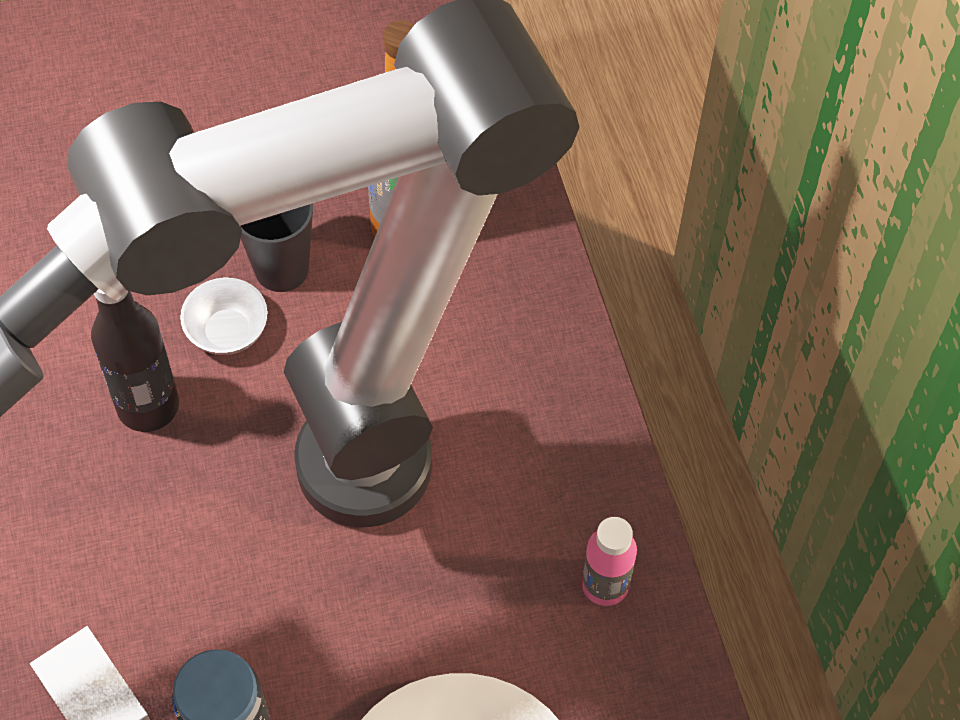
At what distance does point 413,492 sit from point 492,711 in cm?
21.2

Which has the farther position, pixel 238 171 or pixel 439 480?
pixel 439 480

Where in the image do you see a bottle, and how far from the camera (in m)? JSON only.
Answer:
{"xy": [609, 562], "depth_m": 1.620}

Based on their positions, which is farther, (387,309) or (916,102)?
(916,102)

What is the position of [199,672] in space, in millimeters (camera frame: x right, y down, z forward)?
(-228, 254, 1533)

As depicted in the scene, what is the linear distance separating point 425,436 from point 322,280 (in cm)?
28.4

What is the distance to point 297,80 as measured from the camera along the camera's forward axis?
6.471ft

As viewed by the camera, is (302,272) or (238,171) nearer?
(238,171)

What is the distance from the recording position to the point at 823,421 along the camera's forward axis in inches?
93.32

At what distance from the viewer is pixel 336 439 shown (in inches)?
62.54

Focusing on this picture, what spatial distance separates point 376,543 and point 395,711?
165mm

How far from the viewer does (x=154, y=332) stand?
5.451 feet

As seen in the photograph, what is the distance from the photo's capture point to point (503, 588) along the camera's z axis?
1705mm

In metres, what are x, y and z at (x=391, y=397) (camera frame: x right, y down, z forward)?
(-0.074, 0.031, 1.581)

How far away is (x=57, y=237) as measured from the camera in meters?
1.348

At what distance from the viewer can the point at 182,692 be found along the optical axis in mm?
1525

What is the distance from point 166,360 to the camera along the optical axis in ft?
5.617

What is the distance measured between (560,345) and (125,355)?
42.6cm
